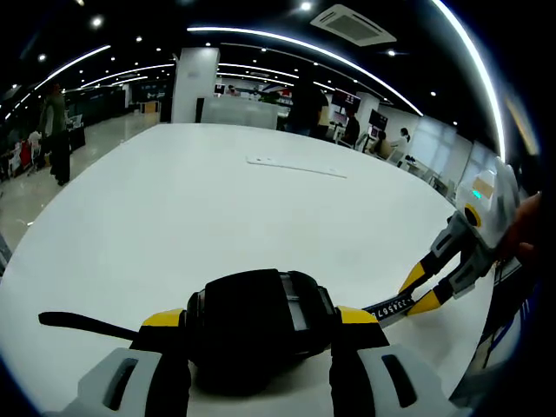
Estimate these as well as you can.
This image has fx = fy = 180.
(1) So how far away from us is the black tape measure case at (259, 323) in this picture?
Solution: about 0.070 metres
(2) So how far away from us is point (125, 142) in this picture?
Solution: about 0.482 metres
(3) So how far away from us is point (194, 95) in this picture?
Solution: about 4.491 metres
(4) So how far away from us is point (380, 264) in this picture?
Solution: about 0.230 metres
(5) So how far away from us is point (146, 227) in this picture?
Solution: about 0.202 metres
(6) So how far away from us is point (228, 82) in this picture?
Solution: about 4.989 metres
